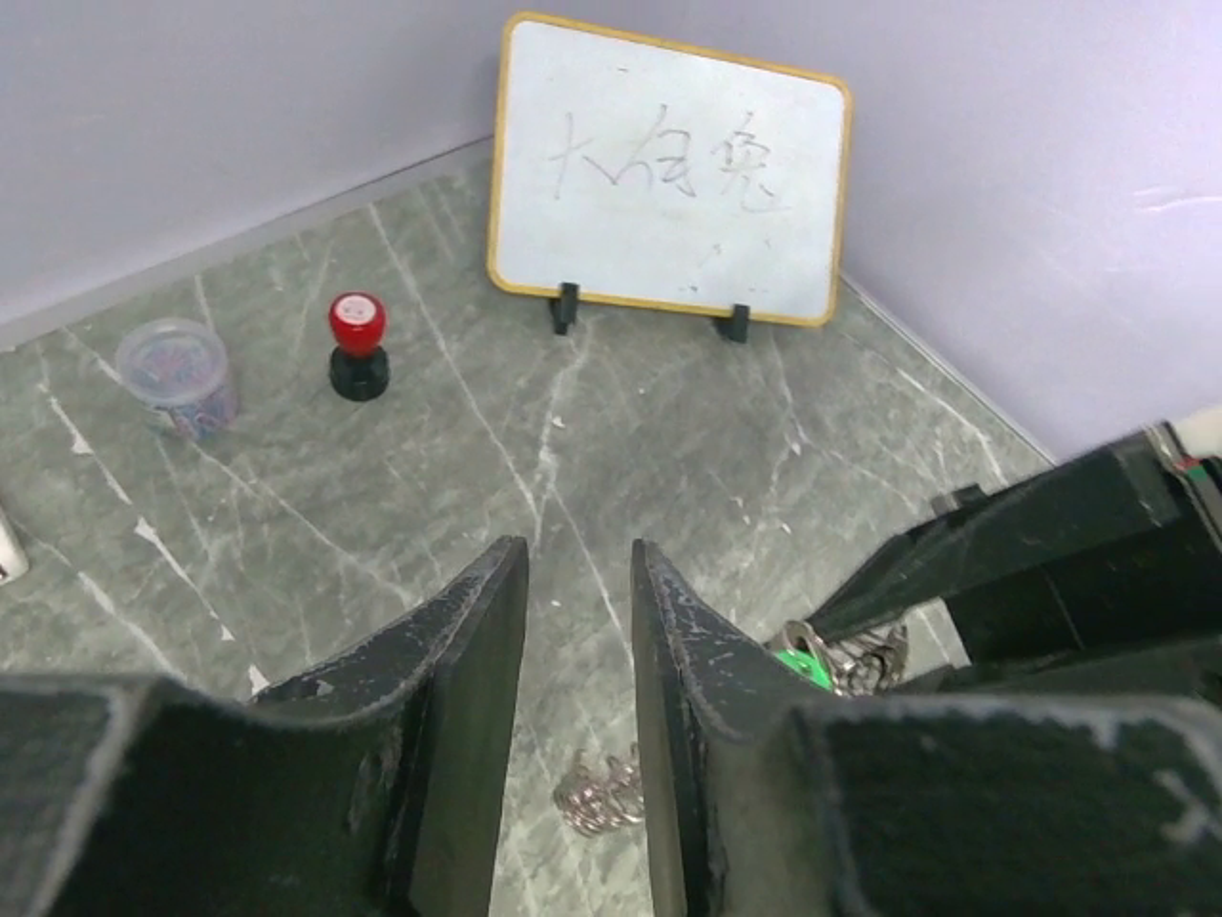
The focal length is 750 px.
1. Perspective aside, which is smaller, the red-capped knob or the whiteboard at [669, 176]?
A: the red-capped knob
B: the whiteboard
A
2. Which lateral direction should the red-capped knob be displaced in so that it is horizontally centred in the frame, the camera remaining stationary?
A: right
B: left
A
3. quick one: does the red-capped knob move right or left to get to the whiteboard at [669, 176]?
A: right
B: left
A
4. Which way does the red-capped knob have to go in the picture to reach the whiteboard at [669, 176]? Up or down?
A: down
B: up
B
